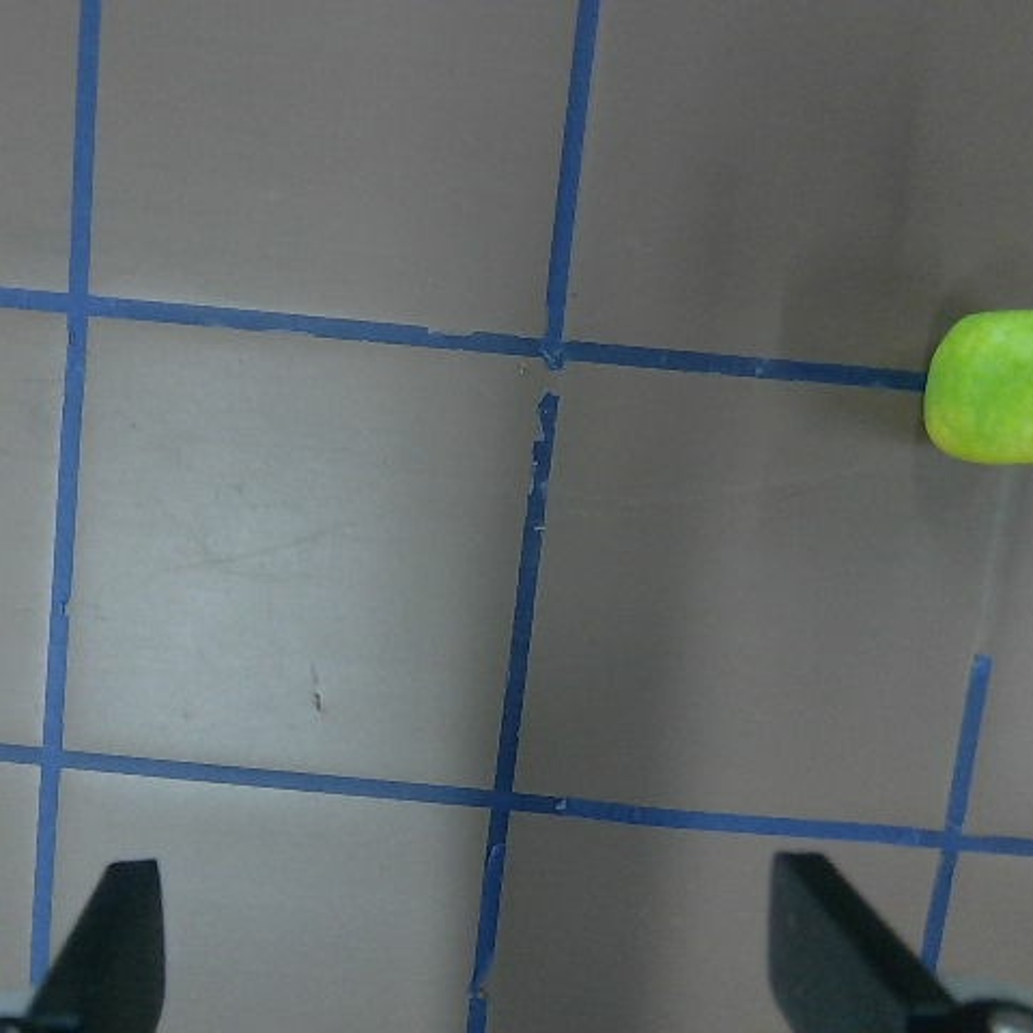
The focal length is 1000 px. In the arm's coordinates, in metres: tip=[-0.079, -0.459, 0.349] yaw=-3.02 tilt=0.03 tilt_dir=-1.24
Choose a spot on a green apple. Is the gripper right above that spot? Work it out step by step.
Green apple: at (995, 377)
Going straight down, the gripper lands at: (416, 573)
Gap right in the picture ≈ 0.253 m
Gap up in the picture ≈ 0.091 m
Picture right, in the arm's axes = (cos(yaw), sin(yaw)) = (cos(-3.02), sin(-3.02)) = (-0.993, -0.121)
Picture up, in the arm's axes = (-sin(yaw), cos(yaw)) = (0.121, -0.993)
Move = gap right × picture right + gap up × picture up = 0.253 × (-0.993, -0.121) + 0.091 × (0.121, -0.993) = (-0.240, -0.121) m
Target = tip + move = (-0.079, -0.459) + (-0.240, -0.121) = (-0.319, -0.580) m
Length of the move = √((-0.240)² + (-0.121)²) = 0.269 m
Lined up (within 0.02 m)? 0.269 ≥ 0.02, so no
